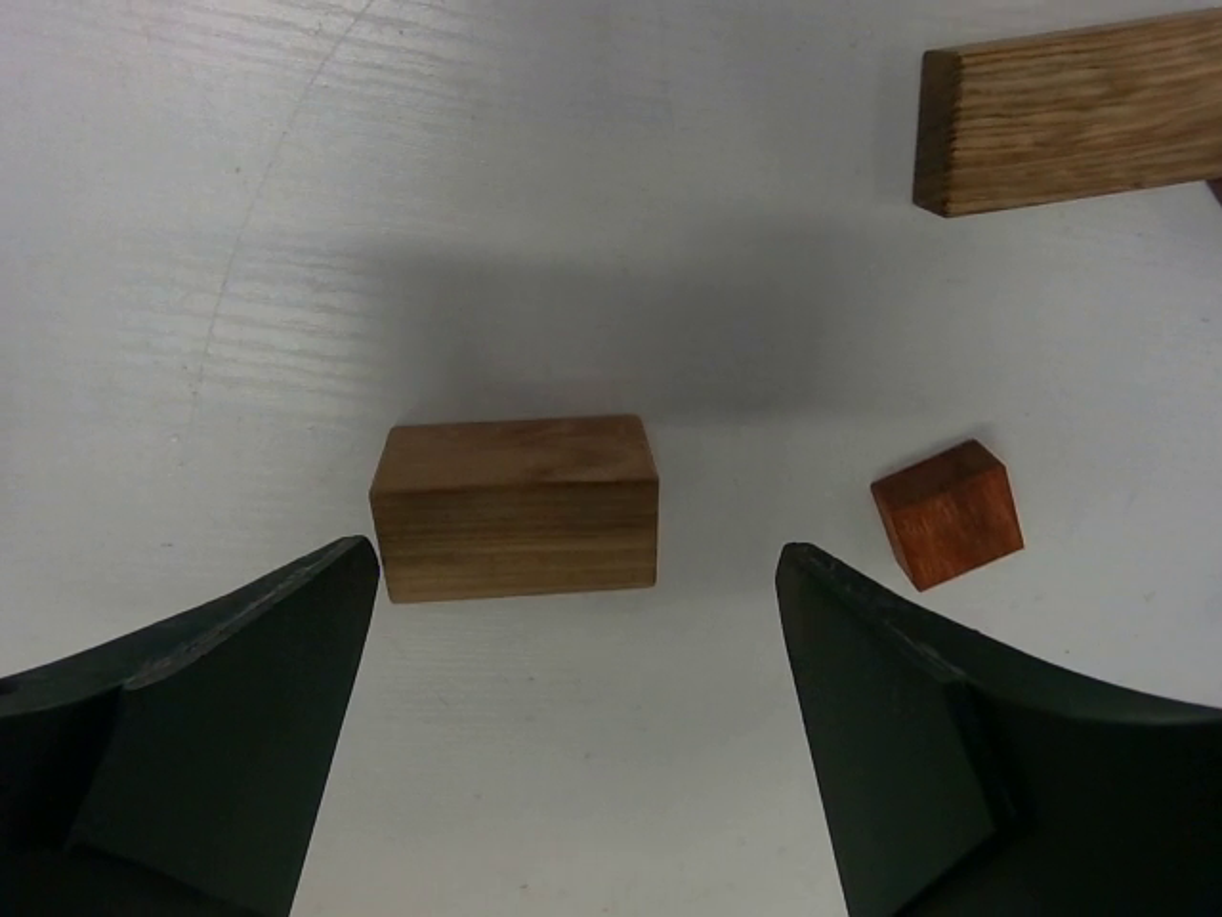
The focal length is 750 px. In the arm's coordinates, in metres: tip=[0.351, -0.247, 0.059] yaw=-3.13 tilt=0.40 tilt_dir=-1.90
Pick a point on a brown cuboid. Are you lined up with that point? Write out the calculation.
Brown cuboid: pixel (520, 507)
Where the gripper would land: (571, 529)
Error right in the picture ≈ -0.010 m
Error up in the picture ≈ 0.006 m
Picture right, in the arm's axes = (cos(yaw), sin(yaw)) = (cos(-3.13), sin(-3.13)) = (-1.000, -0.012)
Picture up, in the arm's axes = (-sin(yaw), cos(yaw)) = (0.012, -1.000)
Move = error right * picture right + error up * picture up = -0.010 * (-1.000, -0.012) + 0.006 * (0.012, -1.000) = (0.010, -0.006) m
Goal = tip + move = (0.351, -0.247) + (0.010, -0.006) = (0.361, -0.253) m
Length of the move = sqrt(0.010^2 + (-0.006)^2) = 0.012 m
Lined up (within 0.02 m)? 0.012 < 0.02, so yes
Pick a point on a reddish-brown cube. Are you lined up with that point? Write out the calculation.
Reddish-brown cube: pixel (948, 511)
Where the gripper would land: (571, 529)
Error right in the picture ≈ 0.095 m
Error up in the picture ≈ -0.010 m, ignoring height (the point only appears above the landing spot because of the viewpoint)
Picture right, in the arm's axes = (cos(yaw), sin(yaw)) = (cos(-3.13), sin(-3.13)) = (-1.000, -0.012)
Picture up, in the arm's axes = (-sin(yaw), cos(yaw)) = (0.012, -1.000)
Move = error right * picture right + error up * picture up = 0.095 * (-1.000, -0.012) + (-0.010) * (0.012, -1.000) = (-0.095, 0.009) m
Goal = tip + move = (0.351, -0.247) + (-0.095, 0.009) = (0.256, -0.238) m
Length of the move = sqrt((-0.095)^2 + 0.009^2) = 0.095 m
Lined up (within 0.02 m)? 0.095 >= 0.02, so no
